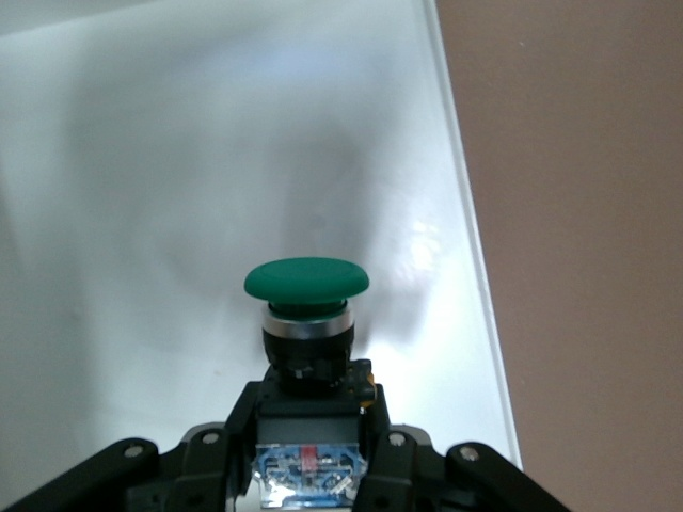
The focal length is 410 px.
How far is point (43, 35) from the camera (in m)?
0.18
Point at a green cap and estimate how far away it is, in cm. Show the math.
Location: (295, 282)
Opposite edges: (244, 281), (368, 281)
Apparent size = 368 − 244 = 124 px
Real size ≈ 4.1 cm
Depth = focal length × real size ÷ apparent size = 410 × 4.1 ÷ 124 = 13.6 cm
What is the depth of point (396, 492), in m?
0.09
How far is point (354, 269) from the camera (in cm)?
14.2
